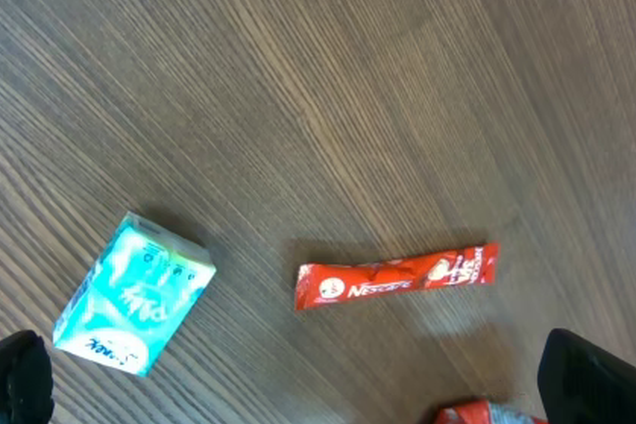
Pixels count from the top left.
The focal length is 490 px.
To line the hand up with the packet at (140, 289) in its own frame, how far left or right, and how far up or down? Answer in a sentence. You'd move 7.7 centimetres to the left and 8.2 centimetres down.
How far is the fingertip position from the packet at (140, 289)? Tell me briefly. 16.8 centimetres, roughly.
